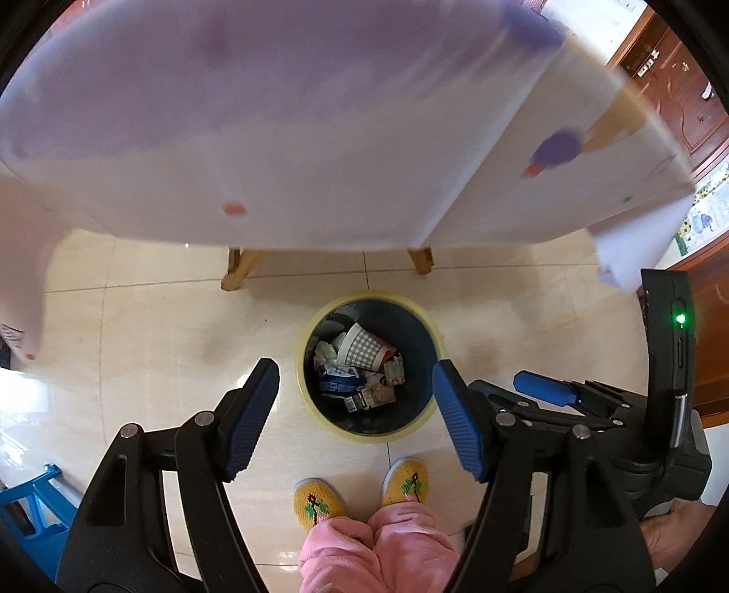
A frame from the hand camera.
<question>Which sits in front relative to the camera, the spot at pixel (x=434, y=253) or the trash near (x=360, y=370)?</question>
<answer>the trash near (x=360, y=370)</answer>
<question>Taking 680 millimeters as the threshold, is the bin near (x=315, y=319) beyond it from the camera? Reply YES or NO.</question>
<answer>NO</answer>
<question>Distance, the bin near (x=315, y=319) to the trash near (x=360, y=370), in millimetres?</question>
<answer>190 millimeters</answer>
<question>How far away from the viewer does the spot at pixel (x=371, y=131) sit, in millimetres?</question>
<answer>98 millimeters</answer>
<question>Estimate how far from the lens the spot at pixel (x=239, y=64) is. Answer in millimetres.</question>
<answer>60 millimeters</answer>
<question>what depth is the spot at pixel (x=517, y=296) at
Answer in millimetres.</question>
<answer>791 millimeters</answer>
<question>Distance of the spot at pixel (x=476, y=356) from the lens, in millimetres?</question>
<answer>704 millimeters</answer>
